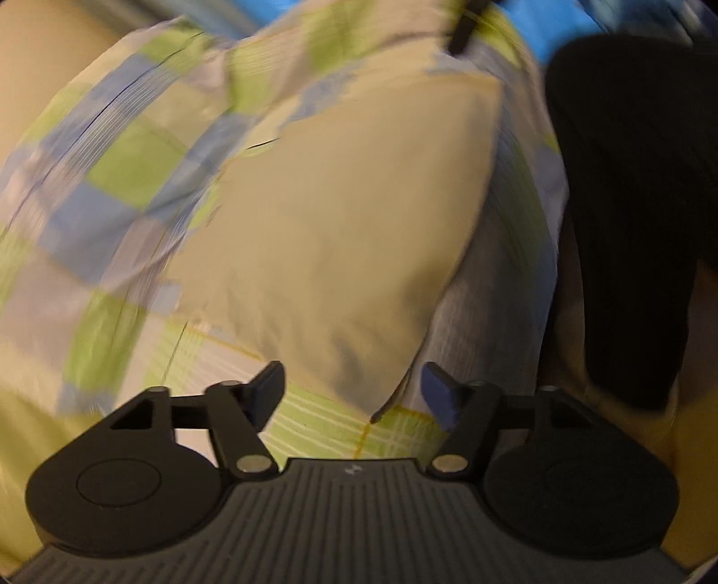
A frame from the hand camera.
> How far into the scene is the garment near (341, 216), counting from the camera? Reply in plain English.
Along the camera's viewing axis, the garment near (341, 216) is 0.271 m out.
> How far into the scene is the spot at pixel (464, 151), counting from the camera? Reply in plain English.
Along the camera's viewing axis, the spot at pixel (464, 151) is 0.252 m out.
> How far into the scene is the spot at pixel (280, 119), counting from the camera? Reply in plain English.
Along the camera's viewing axis, the spot at pixel (280, 119) is 0.544 m out.
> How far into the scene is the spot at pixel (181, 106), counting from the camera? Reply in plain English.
Along the camera's viewing axis, the spot at pixel (181, 106) is 0.568 m out.
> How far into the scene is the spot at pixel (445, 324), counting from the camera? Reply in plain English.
Along the camera's viewing axis, the spot at pixel (445, 324) is 0.204 m out.
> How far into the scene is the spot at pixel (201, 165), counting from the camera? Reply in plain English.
Along the camera's viewing axis, the spot at pixel (201, 165) is 0.600 m out.
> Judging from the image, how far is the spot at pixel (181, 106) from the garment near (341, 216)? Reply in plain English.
The distance from the spot at pixel (181, 106) to the garment near (341, 216) is 0.560 m.
